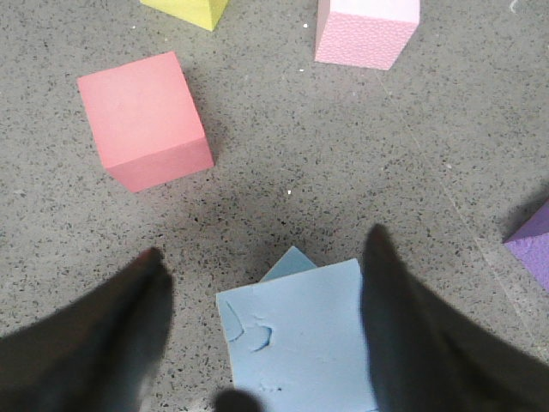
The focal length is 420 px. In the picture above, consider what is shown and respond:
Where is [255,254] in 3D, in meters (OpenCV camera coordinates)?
(-0.014, 0.047, 0.290)

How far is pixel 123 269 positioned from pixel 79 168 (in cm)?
22.7

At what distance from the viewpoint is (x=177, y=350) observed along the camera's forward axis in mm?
271

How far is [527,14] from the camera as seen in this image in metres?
0.356

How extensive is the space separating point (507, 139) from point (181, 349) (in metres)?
0.281

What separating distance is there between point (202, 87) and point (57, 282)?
0.169 meters

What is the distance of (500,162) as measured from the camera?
12.55 inches

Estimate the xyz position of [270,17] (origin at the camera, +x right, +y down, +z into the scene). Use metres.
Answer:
(-0.004, -0.135, 0.338)

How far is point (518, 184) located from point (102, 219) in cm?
30.1

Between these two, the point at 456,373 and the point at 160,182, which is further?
the point at 160,182

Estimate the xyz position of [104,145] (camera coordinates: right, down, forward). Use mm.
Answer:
(-98, -24, 242)

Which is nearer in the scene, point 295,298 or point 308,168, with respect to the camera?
point 295,298

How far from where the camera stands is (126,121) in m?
0.247

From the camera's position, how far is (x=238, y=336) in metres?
0.164

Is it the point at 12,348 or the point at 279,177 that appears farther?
the point at 279,177

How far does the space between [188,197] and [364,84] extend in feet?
0.526

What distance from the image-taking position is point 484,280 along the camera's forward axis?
0.969ft

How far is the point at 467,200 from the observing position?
1.016ft

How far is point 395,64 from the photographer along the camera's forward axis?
1.099ft

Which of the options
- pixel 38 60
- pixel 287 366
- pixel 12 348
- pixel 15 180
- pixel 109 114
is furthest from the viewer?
pixel 38 60

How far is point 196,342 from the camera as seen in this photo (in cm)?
27.3

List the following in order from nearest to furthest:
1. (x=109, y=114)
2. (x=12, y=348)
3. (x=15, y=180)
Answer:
(x=12, y=348), (x=109, y=114), (x=15, y=180)

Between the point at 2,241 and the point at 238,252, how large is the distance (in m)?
0.157
